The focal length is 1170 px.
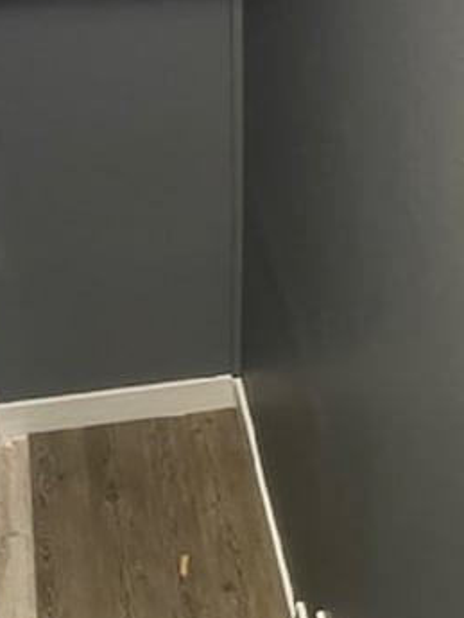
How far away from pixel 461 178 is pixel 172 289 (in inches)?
84.1

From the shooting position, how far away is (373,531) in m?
2.13

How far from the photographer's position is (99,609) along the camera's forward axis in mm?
3225

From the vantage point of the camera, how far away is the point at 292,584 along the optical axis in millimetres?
3166

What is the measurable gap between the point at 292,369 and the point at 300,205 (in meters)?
0.49

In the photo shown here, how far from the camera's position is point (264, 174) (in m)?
2.87

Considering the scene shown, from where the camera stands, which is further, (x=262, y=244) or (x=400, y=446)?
(x=262, y=244)

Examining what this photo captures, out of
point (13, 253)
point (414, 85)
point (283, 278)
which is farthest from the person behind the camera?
point (13, 253)

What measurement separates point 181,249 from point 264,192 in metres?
0.55

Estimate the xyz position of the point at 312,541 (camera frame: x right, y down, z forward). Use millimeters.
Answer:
(198, 571, 2818)

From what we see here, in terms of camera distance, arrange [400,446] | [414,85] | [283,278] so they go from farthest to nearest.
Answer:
[283,278]
[400,446]
[414,85]

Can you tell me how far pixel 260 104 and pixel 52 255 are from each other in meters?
0.83

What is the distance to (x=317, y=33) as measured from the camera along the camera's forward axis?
2.13 meters

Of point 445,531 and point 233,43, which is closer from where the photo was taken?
point 445,531

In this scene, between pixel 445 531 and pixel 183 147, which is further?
pixel 183 147

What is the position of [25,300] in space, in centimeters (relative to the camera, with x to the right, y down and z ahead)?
(-60, -2, 342)

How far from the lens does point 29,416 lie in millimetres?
3687

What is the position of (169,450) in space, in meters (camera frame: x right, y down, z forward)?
(-0.20, 0.45, 3.66)

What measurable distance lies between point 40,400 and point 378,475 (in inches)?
73.4

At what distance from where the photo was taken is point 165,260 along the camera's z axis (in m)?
3.41

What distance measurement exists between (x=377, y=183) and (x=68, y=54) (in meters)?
1.37

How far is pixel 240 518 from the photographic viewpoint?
3.44 m

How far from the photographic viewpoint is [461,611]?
1623 mm
